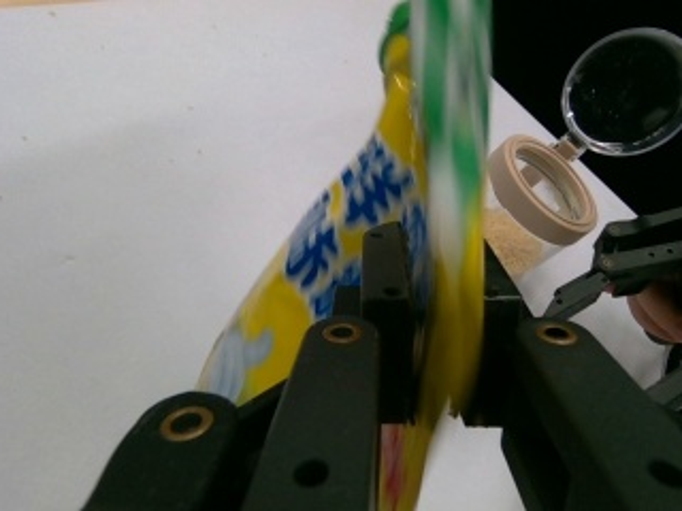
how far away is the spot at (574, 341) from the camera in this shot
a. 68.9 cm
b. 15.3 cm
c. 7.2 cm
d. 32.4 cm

c. 7.2 cm

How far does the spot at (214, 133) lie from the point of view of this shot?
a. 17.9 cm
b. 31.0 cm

b. 31.0 cm

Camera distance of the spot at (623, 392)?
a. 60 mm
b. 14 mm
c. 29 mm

a. 60 mm

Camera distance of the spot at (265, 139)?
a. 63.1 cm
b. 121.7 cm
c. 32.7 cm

c. 32.7 cm

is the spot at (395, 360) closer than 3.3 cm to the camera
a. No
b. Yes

a. No

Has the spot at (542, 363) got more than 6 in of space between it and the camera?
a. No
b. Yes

a. No

